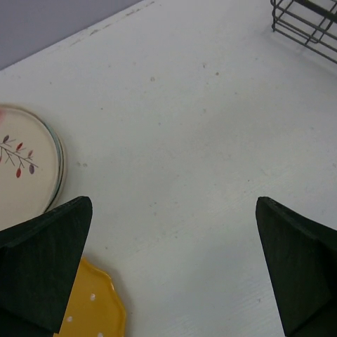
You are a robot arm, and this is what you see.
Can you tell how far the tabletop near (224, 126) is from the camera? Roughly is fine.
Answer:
42 cm, roughly.
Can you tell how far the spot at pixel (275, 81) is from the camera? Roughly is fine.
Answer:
43 cm, roughly.
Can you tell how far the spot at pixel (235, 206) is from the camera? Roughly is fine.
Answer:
39 cm, roughly.
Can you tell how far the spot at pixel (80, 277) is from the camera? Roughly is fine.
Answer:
38 cm, roughly.
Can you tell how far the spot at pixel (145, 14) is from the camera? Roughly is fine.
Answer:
50 cm, roughly.
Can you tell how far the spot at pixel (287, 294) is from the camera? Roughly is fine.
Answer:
10 cm, roughly.
